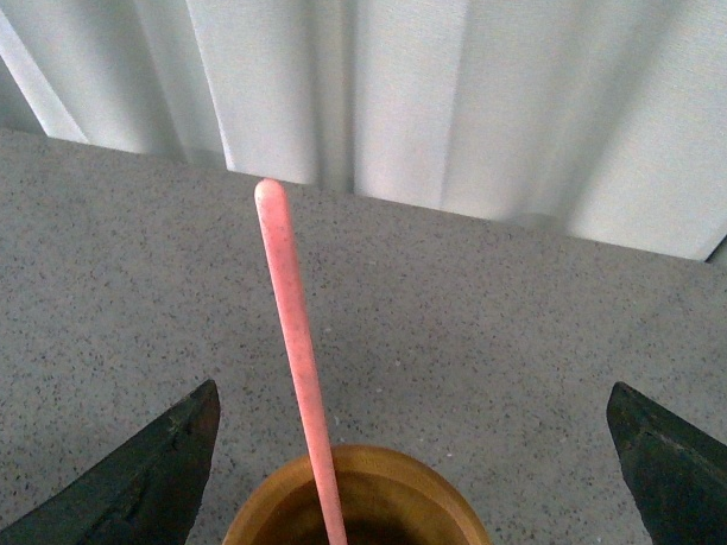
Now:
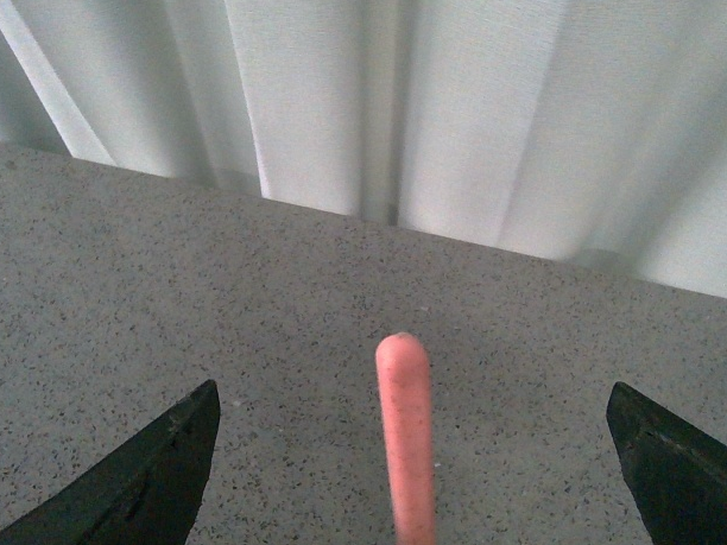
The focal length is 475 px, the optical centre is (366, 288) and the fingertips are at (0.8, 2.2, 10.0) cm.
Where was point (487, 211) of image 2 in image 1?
[428, 176]
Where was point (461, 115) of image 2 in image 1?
[397, 86]
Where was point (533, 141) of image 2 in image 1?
[460, 108]
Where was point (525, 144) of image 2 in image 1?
[453, 110]
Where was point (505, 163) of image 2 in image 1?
[438, 129]
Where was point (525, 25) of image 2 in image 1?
[441, 2]
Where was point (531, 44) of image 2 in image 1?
[447, 19]
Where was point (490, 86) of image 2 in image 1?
[418, 58]
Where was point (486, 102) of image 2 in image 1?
[417, 73]
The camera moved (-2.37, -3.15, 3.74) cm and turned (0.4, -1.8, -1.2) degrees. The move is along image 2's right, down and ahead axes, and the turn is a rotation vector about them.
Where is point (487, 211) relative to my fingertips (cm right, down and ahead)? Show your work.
Same point in image 1: (428, 176)
Lens distortion: small
Corrected for the turn = (428, 176) rotated by (-0.4, 1.8, 1.2) degrees = (445, 180)
Shift in x = 445 - 487 = -42 px
Pixels from centre = 445 - 366 = 79 px
Depth = (focal length · move right - pixels from centre · move ahead) / shift = (475 · (-2.37) - 79 · 3.74) / (-42) = (-1125.75 - 295.46) / (-42) = -1421.21 / (-42) = 33.8 cm
Right of the camera = (x - centre x) · depth / focal length = (487 - 366) · 33.8 / 475 = 8.6 cm
Down from the camera = (y - centre y) · depth / focal length = (211 - 288) · 33.8 / 475 = -5.5 cm
From the fingertips = (right, down, depth) - fingertips = (8.6, -5.5, 33.8) - (0.8, 2.2, 10.0) = (7.8, -7.7, 23.8) cm
Is that point where the fingertips would close? no
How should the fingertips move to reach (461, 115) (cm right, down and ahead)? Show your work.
Same point in image 1: (397, 86)
Lens distortion: small
Corrected for the turn = (397, 86) rotated by (-0.4, 1.8, 1.2) degrees = (416, 90)
Shift in x = 416 - 461 = -45 px
Pixels from centre = 416 - 366 = 50 px
Depth = (focal length · move right - pixels from centre · move ahead) / shift = (475 · (-2.37) - 50 · 3.74) / (-45) = (-1125.75 - 187) / (-45) = -1312.75 / (-45) = 29.2 cm
Right of the camera = (x - centre x) · depth / focal length = (461 - 366) · 29.2 / 475 = 5.8 cm
Down from the camera = (y - centre y) · depth / focal length = (115 - 288) · 29.2 / 475 = -10.6 cm
From the fingertips = (right, down, depth) - fingertips = (5.8, -10.6, 29.2) - (0.8, 2.2, 10.0) = (5.0, -12.8, 19.2) cm
Is that point where the fingertips would close? no
